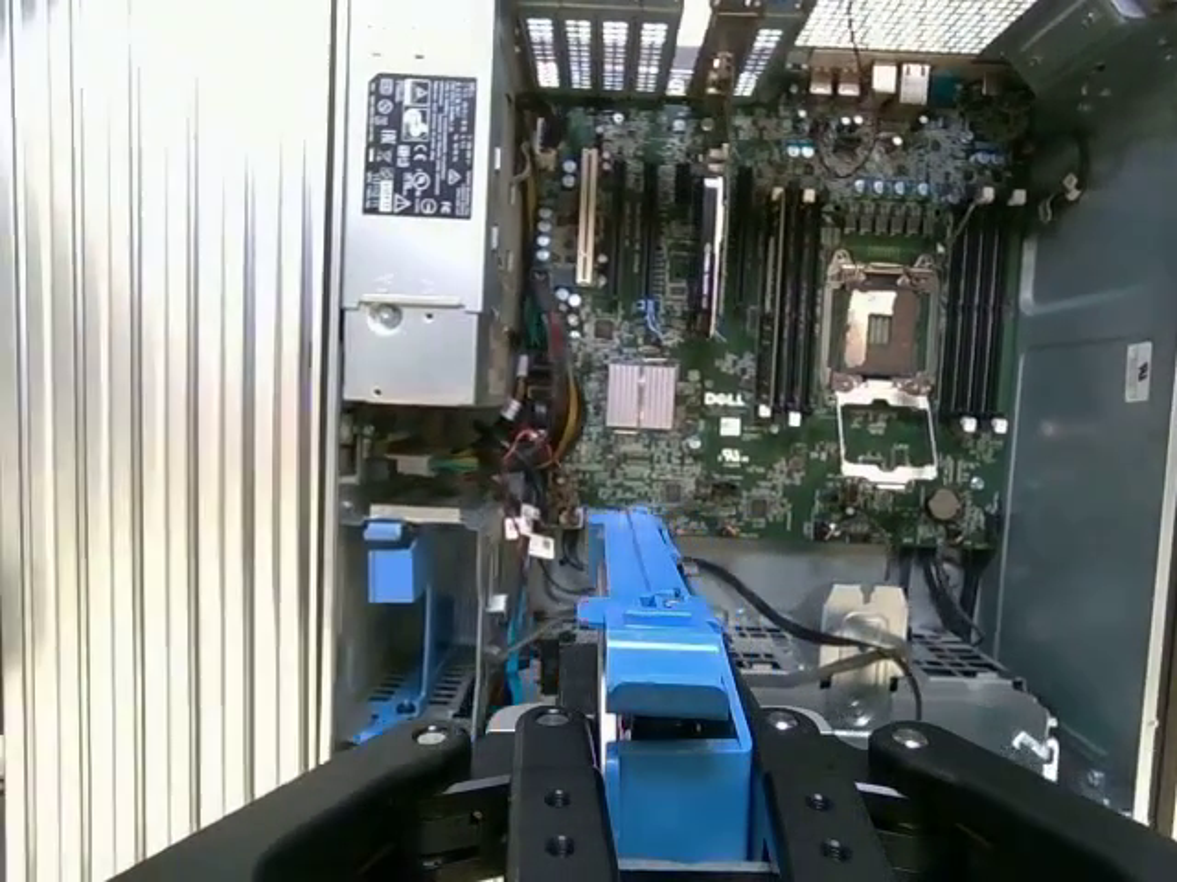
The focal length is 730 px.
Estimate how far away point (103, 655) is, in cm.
53.1
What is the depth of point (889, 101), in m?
0.465
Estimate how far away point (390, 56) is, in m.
0.334
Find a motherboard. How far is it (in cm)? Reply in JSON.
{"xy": [782, 280], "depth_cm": 48.6}
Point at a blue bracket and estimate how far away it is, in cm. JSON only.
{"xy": [668, 669], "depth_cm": 11.1}
